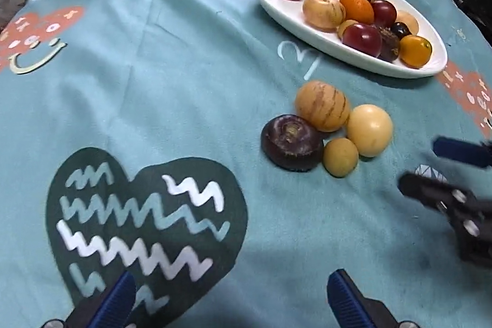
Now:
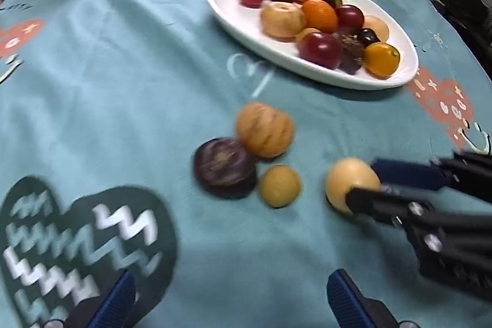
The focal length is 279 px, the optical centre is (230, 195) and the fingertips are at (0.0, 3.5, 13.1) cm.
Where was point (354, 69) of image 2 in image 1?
[391, 59]
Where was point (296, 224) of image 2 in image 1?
[356, 193]
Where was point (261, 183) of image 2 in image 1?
[326, 154]
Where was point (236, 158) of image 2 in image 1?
[304, 132]
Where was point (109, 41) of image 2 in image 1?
[158, 26]
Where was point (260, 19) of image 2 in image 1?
[303, 11]
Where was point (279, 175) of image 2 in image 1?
[340, 146]
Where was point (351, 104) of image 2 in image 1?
[391, 91]
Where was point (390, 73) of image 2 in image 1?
[423, 64]
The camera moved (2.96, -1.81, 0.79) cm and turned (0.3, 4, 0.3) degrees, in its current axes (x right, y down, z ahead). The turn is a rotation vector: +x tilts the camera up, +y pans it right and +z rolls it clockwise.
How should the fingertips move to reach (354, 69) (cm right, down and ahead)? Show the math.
Match in image 1: (391, 59)
Lens distortion: too large to triangulate
Estimated depth ~ 23.2 cm
Right of the camera ~ 12.1 cm
Down from the camera ~ -12.3 cm
From the fingertips = (right, down, depth) - fingertips = (12.1, -12.3, 23.2) - (0.0, 3.5, 13.1) = (12.1, -15.8, 10.1) cm
Between the fingers? no
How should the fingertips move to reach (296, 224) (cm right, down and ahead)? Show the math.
Match in image 1: (356, 193)
Lens distortion: too large to triangulate
Estimated depth ~ 17.9 cm
Right of the camera = (x - centre x) * depth / focal length = (296 - 230) * 17.9 / 279 = 4.2 cm
Down from the camera = (y - centre y) * depth / focal length = (224 - 195) * 17.9 / 279 = 1.9 cm
From the fingertips = (right, down, depth) - fingertips = (4.2, 1.9, 17.9) - (0.0, 3.5, 13.1) = (4.2, -1.6, 4.8) cm
Between the fingers? no
